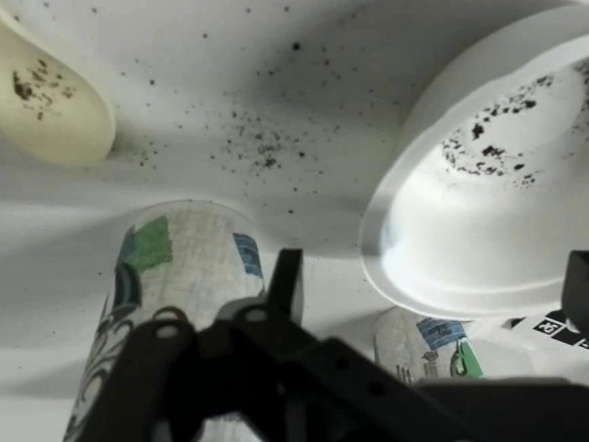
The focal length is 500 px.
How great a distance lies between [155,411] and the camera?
8.8cm

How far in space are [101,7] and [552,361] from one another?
41.5 centimetres

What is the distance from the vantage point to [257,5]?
0.505ft

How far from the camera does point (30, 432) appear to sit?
1.413 feet

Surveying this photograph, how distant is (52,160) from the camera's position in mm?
187

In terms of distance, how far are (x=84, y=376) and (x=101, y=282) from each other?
0.292ft

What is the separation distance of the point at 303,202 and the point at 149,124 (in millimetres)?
76

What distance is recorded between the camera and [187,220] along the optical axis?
21.5cm

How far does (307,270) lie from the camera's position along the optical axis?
276 mm

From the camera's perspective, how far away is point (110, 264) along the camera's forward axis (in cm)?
25.5

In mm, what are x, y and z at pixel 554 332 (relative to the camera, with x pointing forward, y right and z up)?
(359, 197, -85)

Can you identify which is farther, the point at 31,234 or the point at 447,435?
the point at 31,234

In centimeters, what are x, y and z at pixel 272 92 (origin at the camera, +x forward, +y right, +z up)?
(18.1, -0.8, 4.6)

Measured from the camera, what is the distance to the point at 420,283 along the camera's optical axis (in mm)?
208

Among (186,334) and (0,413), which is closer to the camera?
(186,334)

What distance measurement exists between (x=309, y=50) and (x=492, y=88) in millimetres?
69

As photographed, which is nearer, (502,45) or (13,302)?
(502,45)
